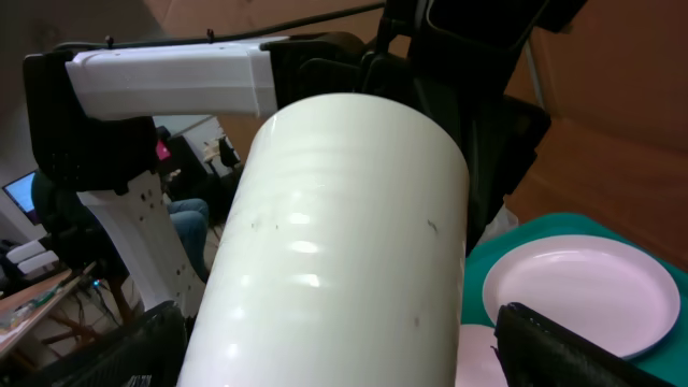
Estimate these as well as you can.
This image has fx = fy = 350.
To aim at the teal tray at <662, 360>, must I shift up or down in what my camera sees?
Answer: down
If the hand keeps moving straight where it points, how far until the fingertips are level with the teal tray at <662, 360> in centimetres? No need to be exact.
Answer: 15
How far across, left or right, is the teal tray at <662, 360> from the jaws in centimetres? No need to be exact.
Answer: right 29
